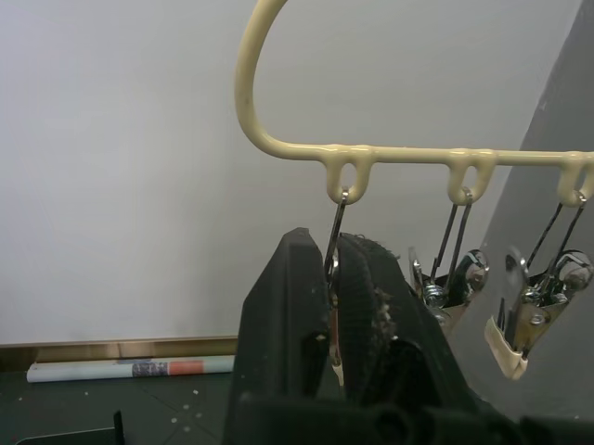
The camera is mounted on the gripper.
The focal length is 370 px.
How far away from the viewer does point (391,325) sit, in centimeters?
6.5 cm
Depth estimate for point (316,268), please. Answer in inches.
3.1 in
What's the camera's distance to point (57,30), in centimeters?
48.2 cm
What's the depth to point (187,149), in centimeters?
58.1 cm
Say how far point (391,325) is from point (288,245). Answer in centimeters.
3.1 cm
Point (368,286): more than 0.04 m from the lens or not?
yes
